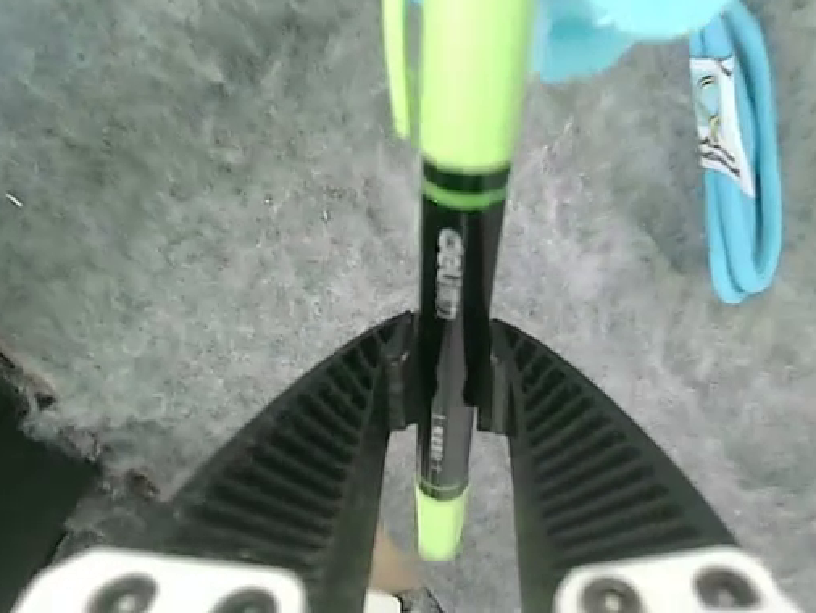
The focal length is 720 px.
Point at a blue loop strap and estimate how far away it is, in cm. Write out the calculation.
Pixel: (734, 97)
Opposite edges: (700, 155), (777, 148)
Apparent span = √((777 − 700)² + (155 − 148)²) = 77 px
Real span ≈ 2.1 cm
Distance from the camera = focal length × real span ÷ apparent span = 720 × 2.1 ÷ 77 = 19.6 cm
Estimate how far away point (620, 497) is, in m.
0.09
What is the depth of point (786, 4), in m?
0.19
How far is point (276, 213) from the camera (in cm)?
21.5
